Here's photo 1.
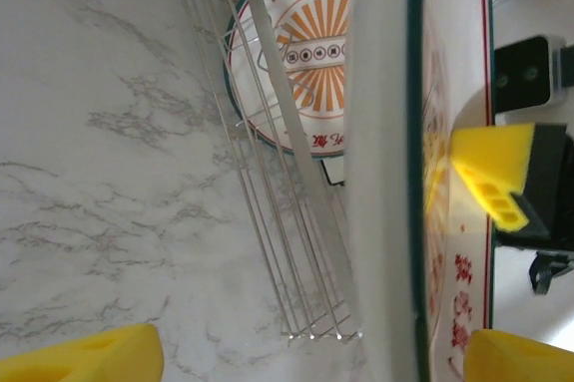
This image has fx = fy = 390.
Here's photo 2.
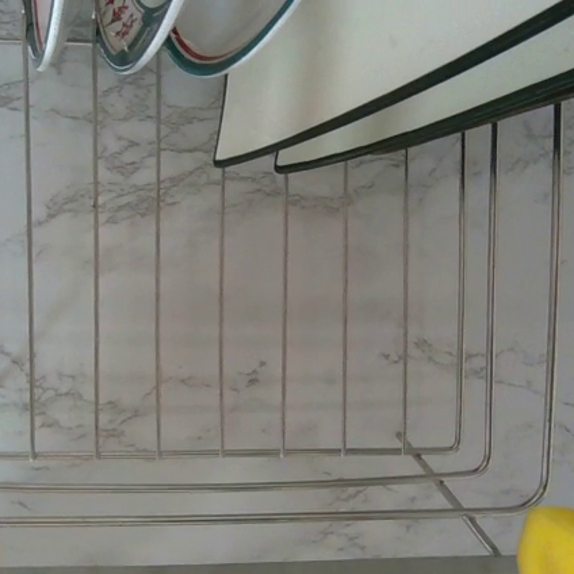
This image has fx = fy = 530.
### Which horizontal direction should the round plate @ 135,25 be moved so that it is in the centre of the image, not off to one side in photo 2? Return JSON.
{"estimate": "right"}

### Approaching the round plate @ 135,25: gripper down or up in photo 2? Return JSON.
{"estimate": "up"}

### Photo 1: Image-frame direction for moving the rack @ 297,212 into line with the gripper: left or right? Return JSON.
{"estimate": "right"}

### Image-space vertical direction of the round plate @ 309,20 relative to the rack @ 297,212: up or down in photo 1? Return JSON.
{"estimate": "up"}

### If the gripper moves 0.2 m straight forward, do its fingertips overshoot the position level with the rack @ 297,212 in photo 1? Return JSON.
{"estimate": false}

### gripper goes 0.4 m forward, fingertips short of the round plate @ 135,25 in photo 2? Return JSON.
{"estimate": false}

